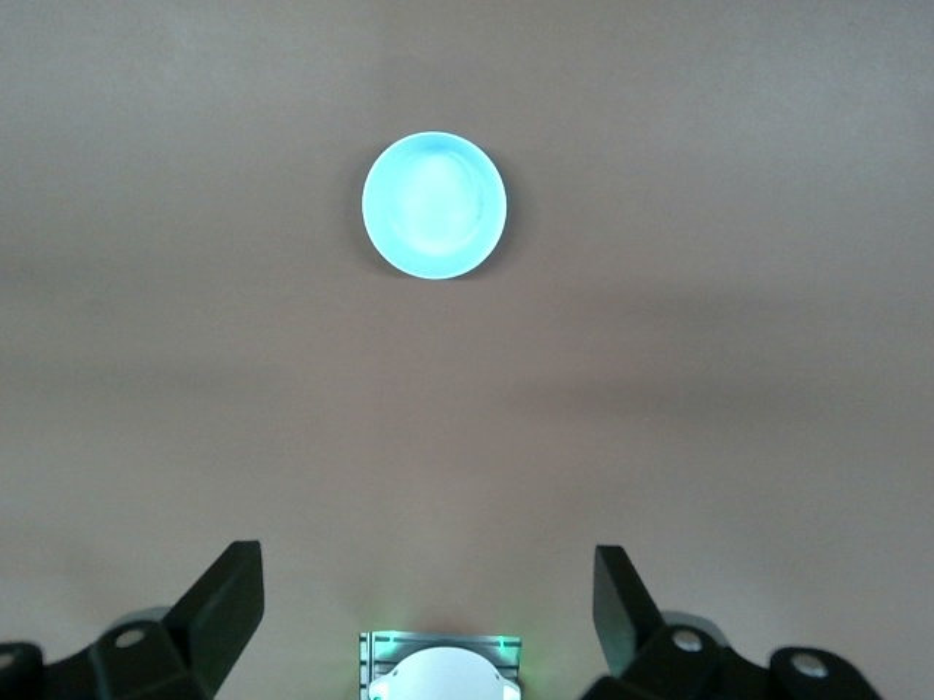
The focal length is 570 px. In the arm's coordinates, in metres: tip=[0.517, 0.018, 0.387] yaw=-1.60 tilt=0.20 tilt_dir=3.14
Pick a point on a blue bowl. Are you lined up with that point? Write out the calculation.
Blue bowl: at (432, 190)
Going straight down, the gripper lands at: (452, 287)
Offset right in the picture ≈ -0.016 m
Offset up in the picture ≈ 0.089 m
Picture right, in the arm's axes = (cos(yaw), sin(yaw)) = (cos(-1.60), sin(-1.60)) = (-0.029, -1.000)
Picture up, in the arm's axes = (-sin(yaw), cos(yaw)) = (1.000, -0.029)
Move = offset right * picture right + offset up * picture up = -0.016 * (-0.029, -1.000) + 0.089 * (1.000, -0.029) = (0.089, 0.013) m
Goal = tip + move = (0.517, 0.018) + (0.089, 0.013) = (0.606, 0.031) m
Length of the move = sqrt(0.089^2 + 0.013^2) = 0.090 m
Lined up (within 0.02 m)? 0.090 >= 0.02, so no
